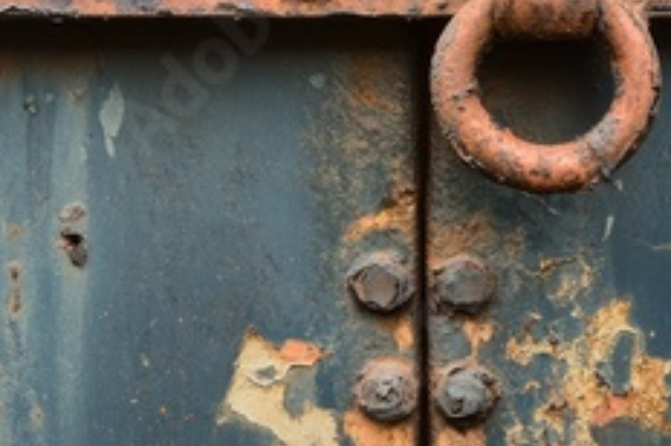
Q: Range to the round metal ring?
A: 34.6 inches from the camera.
